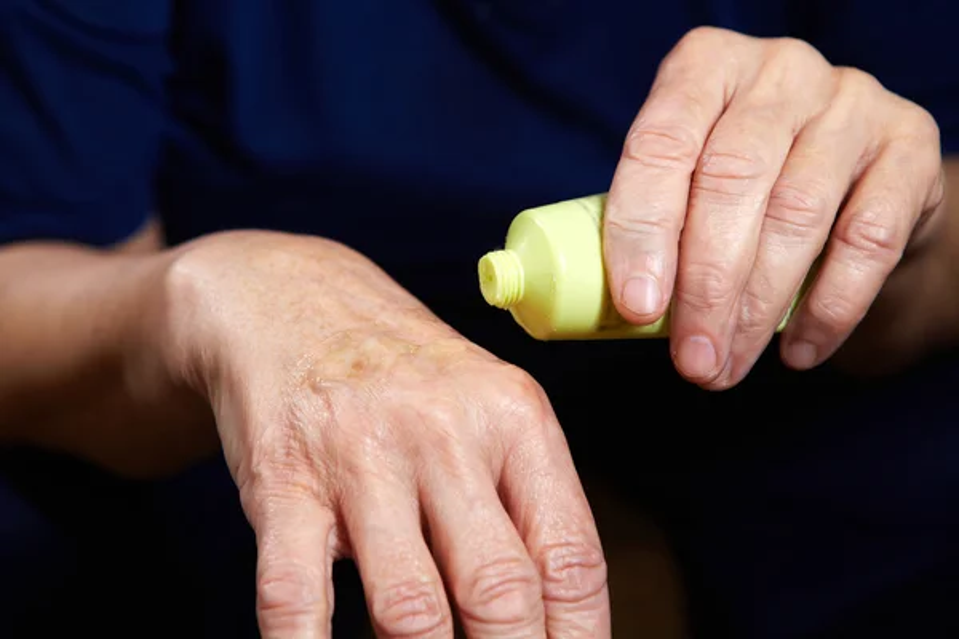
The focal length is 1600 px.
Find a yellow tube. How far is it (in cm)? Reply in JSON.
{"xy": [561, 275], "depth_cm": 37.7}
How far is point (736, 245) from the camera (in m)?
0.387
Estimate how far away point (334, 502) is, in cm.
36.4
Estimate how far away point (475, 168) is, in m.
0.534
